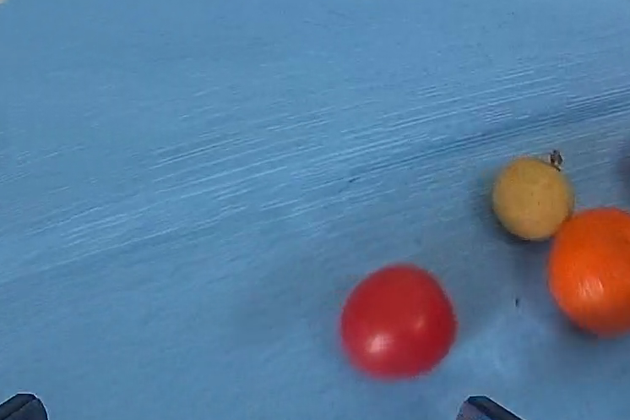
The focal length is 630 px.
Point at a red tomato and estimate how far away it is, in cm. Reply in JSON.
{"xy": [397, 321], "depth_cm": 15.6}
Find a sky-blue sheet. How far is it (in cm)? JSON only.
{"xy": [105, 193], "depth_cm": 20.6}
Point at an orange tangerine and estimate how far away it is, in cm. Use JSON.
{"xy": [608, 270], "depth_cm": 15.2}
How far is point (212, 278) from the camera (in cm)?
18.8
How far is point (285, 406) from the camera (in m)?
0.170
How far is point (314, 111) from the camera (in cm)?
20.9
